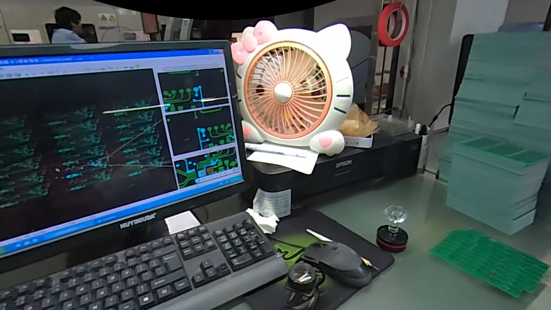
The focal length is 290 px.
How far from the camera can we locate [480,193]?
591 mm

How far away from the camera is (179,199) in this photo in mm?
532

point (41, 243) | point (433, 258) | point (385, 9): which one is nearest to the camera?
point (41, 243)

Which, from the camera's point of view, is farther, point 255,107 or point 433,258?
point 255,107

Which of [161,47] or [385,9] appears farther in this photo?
[385,9]

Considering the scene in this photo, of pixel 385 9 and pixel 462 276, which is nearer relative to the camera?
pixel 462 276

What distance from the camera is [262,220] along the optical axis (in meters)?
0.57

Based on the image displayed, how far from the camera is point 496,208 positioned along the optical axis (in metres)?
0.57

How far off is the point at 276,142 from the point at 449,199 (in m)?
0.41

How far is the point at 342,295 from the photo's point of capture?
0.43 metres

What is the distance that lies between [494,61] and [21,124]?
2.849 feet

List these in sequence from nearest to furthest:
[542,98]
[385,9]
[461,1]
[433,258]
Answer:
[433,258] → [542,98] → [385,9] → [461,1]

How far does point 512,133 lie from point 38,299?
2.889 ft

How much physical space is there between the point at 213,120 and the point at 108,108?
0.17m

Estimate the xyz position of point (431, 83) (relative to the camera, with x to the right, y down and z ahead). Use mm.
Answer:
(899, -413, 1660)

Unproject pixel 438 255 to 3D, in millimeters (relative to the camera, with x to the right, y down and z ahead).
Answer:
(284, 176, 503)

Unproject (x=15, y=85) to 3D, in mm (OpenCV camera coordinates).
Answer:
(-345, -92, 383)

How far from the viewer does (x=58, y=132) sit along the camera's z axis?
0.42m

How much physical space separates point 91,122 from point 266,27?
36.9cm

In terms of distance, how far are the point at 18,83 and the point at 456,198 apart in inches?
31.68

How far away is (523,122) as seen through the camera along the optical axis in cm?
59.5

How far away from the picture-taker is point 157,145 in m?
0.49

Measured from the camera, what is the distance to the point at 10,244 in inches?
16.24
